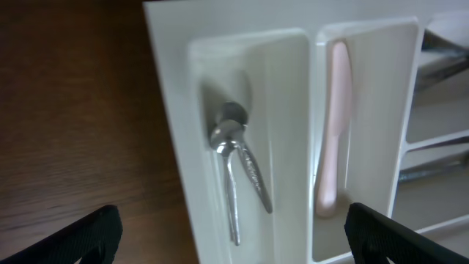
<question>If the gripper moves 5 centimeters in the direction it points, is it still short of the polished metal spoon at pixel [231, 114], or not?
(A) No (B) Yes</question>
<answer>B</answer>
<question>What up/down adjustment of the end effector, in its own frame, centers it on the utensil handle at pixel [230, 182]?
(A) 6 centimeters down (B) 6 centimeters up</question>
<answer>A</answer>
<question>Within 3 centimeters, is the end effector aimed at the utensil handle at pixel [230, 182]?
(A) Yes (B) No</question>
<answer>B</answer>
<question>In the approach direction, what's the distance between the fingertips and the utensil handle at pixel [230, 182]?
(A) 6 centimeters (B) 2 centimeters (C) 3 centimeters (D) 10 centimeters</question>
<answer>D</answer>
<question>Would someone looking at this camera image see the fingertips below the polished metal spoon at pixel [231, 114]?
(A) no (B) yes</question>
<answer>B</answer>
